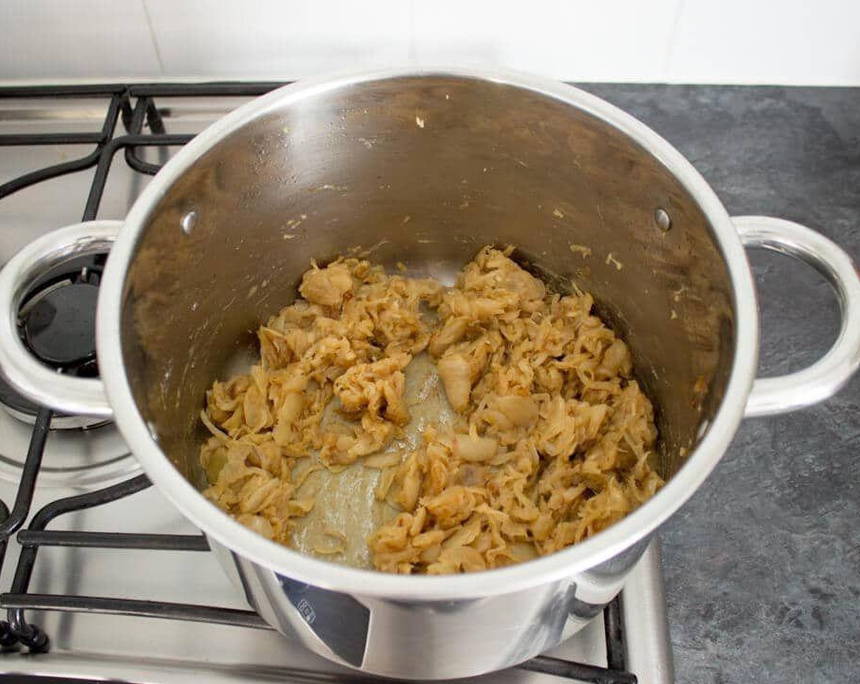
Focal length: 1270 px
Query: Grasp planning: width of the round burner cap?
A: 8.4 cm B: 15.3 cm C: 27.8 cm D: 4.6 cm
Result: D
Query: Check whether the width of the pot rim is under 10 cm.
A: No B: Yes
Result: A
Query: Let me know the depth of the pot rim.
A: 146.3 cm B: 70.9 cm C: 101.8 cm D: 49.3 cm
Result: D
